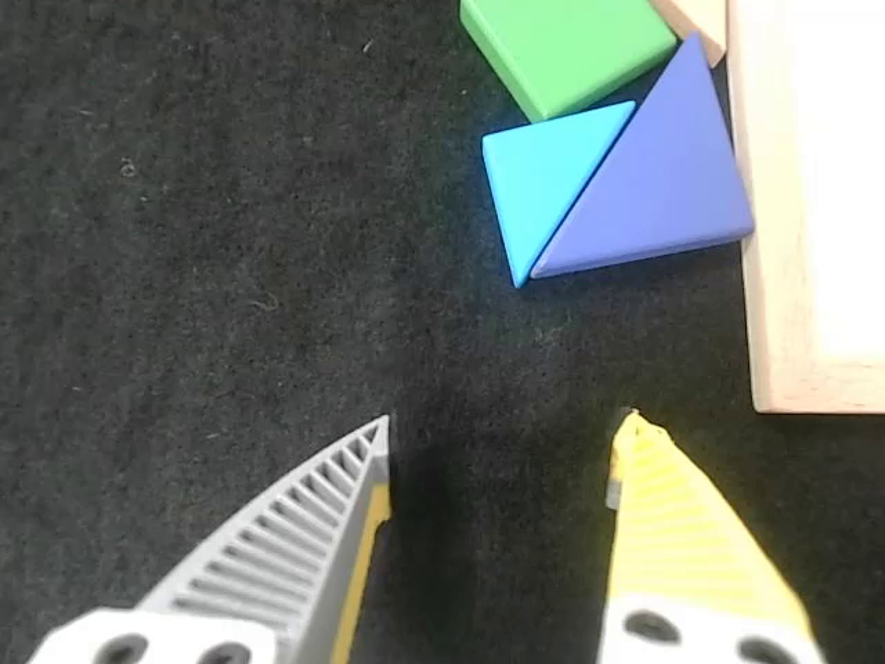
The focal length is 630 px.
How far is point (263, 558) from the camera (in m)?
0.087
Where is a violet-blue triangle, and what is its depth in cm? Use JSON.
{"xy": [663, 181], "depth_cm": 13.2}
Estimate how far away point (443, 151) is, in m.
0.146
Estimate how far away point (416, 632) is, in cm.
13.4
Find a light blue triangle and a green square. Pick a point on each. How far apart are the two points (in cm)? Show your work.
Light blue triangle: pixel (549, 172), depth ≈ 13.3 cm
Green square: pixel (567, 47), depth ≈ 13.8 cm
Gap across the image ≈ 2.9 cm
Depth gap = 13.8 - 13.3 = 0.5 cm
Total distance = √(gap across the image² + depth gap²) = √(2.9² + 0.5²) = 2.9 cm
